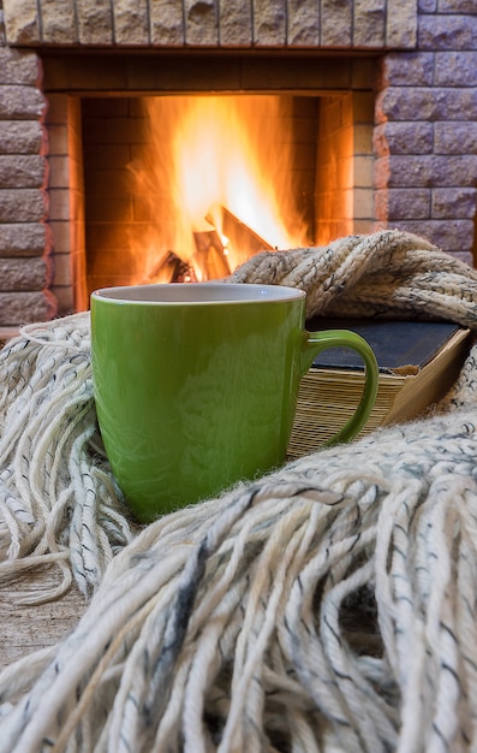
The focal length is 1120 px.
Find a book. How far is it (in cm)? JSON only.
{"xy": [399, 375], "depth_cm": 54.3}
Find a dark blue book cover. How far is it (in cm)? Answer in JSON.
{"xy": [386, 342], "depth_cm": 59.2}
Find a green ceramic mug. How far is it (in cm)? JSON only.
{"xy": [202, 384], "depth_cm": 50.5}
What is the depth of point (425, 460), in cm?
49.7
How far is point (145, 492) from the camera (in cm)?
51.4
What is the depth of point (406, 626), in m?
0.45
